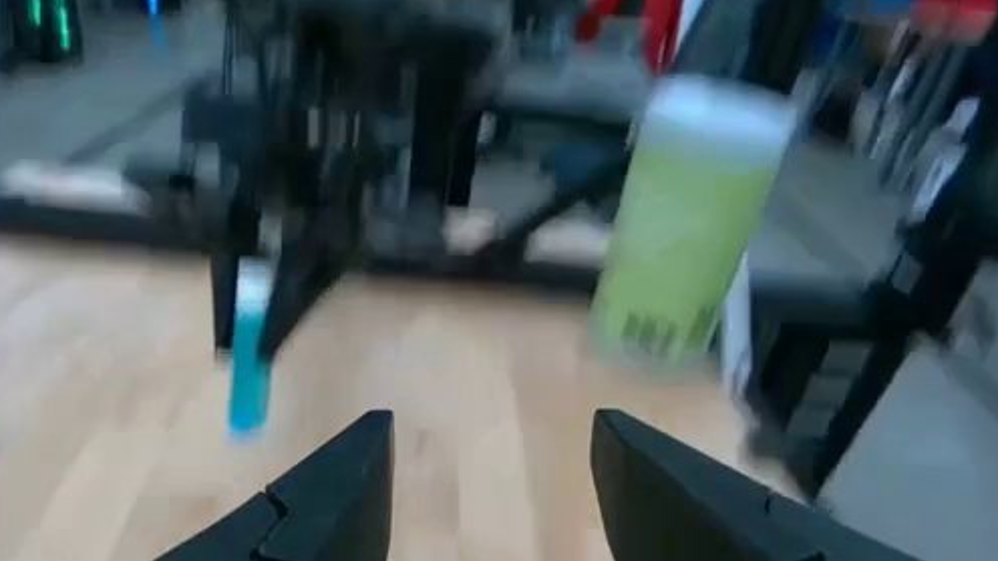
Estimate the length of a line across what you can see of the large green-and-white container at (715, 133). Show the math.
Real size ≈ 10.1 cm
Opposite edges: (624, 194), (747, 241)
Apparent size = √((747 − 624)² + (241 − 194)²) = 132 px
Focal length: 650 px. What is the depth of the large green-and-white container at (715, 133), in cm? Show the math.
Distance from the camera = focal length × real size ÷ apparent size = 650 × 10.1 ÷ 132 = 49.7 cm
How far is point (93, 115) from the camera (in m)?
3.682
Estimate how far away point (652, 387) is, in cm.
53.7
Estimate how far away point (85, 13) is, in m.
5.398
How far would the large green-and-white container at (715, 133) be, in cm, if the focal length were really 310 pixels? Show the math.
Distance from the camera = focal length × real size ÷ apparent size = 310 × 10.1 ÷ 132 = 23.7 cm
